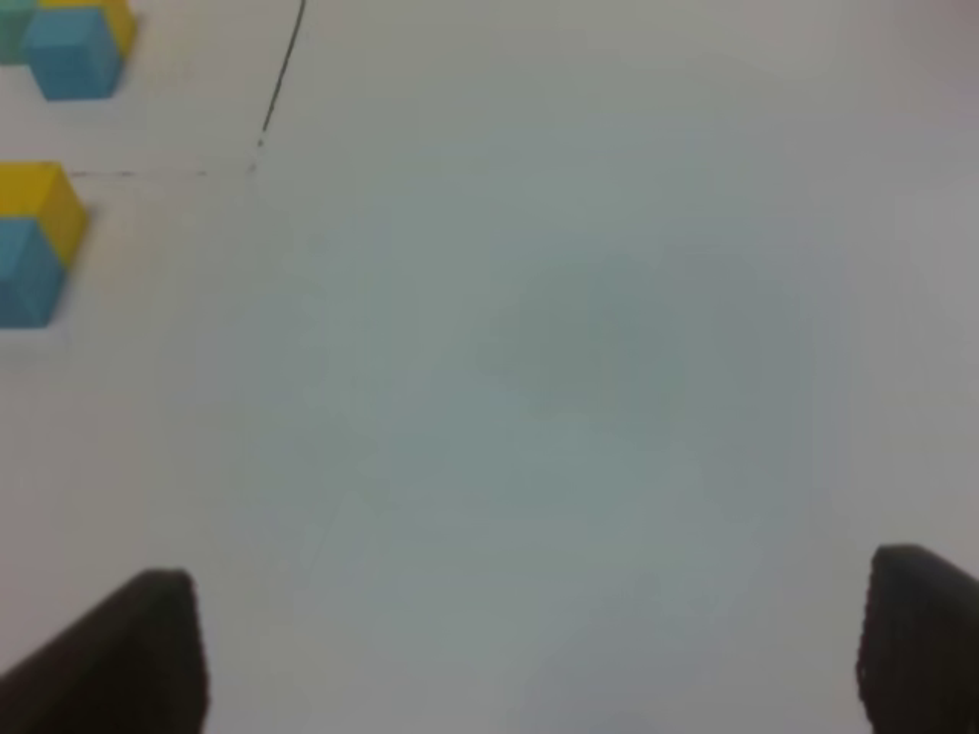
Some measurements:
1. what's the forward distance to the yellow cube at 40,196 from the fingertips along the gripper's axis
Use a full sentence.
In the gripper's forward direction, the gap from the tips to the yellow cube at 40,196 measures 29.4 centimeters.
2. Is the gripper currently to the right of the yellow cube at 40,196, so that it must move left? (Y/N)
Y
